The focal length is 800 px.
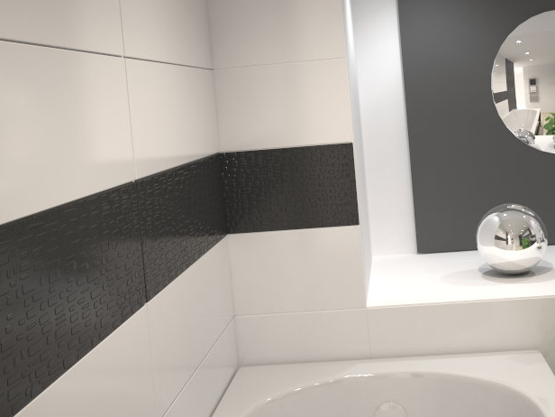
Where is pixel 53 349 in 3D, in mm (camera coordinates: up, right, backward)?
(-231, -369, -1386)

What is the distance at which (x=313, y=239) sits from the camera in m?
2.71

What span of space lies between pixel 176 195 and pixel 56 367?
0.83 meters

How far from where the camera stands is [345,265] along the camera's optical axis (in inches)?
107

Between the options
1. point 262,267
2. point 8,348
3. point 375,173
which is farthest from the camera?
point 375,173

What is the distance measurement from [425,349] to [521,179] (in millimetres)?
1053

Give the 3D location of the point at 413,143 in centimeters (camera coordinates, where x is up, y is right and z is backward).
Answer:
(28, 59, -343)

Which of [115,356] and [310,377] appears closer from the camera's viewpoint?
[115,356]

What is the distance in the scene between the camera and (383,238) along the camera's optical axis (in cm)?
353

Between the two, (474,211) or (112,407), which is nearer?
(112,407)

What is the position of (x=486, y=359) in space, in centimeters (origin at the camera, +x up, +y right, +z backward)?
(-49, 68, -260)

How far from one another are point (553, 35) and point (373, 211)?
108 centimetres

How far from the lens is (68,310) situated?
1453mm

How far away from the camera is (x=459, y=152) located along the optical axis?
340cm

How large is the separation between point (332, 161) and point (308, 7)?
20.4 inches

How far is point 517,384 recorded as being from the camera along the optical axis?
2.36 meters

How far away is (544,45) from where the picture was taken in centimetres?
325

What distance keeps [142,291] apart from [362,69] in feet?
6.22

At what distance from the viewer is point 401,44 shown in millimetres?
3374

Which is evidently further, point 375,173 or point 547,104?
point 375,173

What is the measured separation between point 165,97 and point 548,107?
1861mm

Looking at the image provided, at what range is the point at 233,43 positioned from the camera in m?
2.66

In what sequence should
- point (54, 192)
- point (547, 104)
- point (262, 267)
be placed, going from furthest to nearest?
point (547, 104), point (262, 267), point (54, 192)
